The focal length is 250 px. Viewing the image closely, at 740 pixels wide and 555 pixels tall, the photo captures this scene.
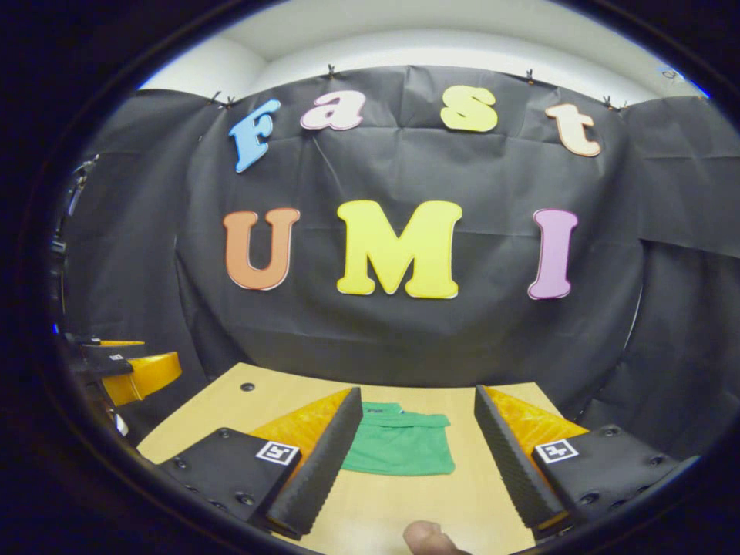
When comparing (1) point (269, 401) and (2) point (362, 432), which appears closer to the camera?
(2) point (362, 432)

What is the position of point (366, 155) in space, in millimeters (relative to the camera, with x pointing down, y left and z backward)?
(-439, 28, -703)

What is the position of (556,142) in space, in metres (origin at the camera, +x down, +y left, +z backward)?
(-0.568, -0.629, -0.565)

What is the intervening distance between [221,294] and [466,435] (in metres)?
0.947

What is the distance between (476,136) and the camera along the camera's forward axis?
63.3cm

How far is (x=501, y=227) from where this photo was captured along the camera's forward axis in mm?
638

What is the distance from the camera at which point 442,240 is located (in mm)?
673

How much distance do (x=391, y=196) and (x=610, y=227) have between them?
78.0cm

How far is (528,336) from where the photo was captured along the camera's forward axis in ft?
2.112

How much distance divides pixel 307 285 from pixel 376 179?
1.397 ft

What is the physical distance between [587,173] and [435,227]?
631 millimetres

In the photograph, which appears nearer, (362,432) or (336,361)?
(362,432)

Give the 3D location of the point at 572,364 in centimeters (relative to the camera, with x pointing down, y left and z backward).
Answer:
(35.8, -70.8, -61.4)

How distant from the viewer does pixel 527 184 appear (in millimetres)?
611

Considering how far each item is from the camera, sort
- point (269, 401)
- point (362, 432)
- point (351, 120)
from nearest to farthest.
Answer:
point (362, 432) → point (269, 401) → point (351, 120)

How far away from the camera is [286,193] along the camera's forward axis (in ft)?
2.476

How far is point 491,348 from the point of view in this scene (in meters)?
0.676

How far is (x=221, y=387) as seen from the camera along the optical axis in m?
0.662

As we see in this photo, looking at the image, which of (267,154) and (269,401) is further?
(267,154)

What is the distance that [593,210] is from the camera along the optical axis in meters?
0.548

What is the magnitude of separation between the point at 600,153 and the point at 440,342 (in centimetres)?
103.2

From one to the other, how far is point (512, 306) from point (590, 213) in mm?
470

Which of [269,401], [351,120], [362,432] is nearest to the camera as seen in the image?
[362,432]
